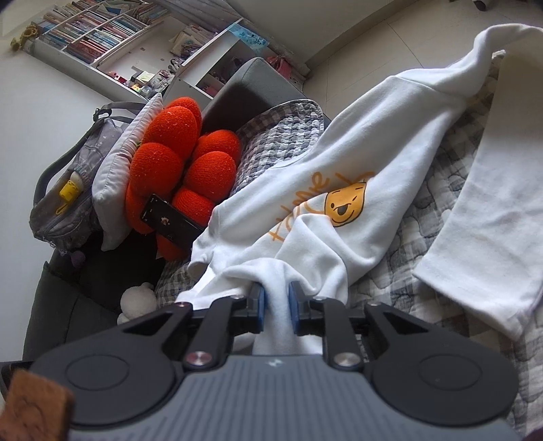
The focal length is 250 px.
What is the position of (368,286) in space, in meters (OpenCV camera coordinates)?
(0.072, 0.046, 0.177)

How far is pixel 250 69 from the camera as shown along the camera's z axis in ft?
1.864

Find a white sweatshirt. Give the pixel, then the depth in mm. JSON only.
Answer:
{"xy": [356, 153], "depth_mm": 213}

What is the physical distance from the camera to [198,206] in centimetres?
51.6

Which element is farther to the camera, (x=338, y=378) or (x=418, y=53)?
(x=418, y=53)

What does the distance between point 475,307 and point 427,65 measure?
115.1 cm

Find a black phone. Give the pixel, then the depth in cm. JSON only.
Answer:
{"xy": [170, 224], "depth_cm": 50.0}

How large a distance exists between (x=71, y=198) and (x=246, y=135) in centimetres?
51.6

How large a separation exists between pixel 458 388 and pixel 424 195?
0.164 meters

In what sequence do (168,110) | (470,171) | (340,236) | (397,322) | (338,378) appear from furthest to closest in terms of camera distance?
(168,110) → (340,236) → (470,171) → (397,322) → (338,378)

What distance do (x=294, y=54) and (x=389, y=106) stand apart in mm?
1916

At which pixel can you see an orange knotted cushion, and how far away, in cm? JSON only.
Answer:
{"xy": [180, 163], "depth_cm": 53.3}

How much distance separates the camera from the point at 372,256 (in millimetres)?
172

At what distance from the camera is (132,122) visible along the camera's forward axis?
1.885 feet

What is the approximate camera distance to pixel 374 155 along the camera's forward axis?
8.01 inches

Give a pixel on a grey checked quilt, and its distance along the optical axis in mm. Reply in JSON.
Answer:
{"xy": [438, 204], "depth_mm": 156}

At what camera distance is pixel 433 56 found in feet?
2.502

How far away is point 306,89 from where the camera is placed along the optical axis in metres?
1.670

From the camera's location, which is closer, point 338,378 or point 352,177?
point 338,378

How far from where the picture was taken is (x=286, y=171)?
0.948 feet

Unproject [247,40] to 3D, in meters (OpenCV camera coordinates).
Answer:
(-0.165, -1.203, 1.322)
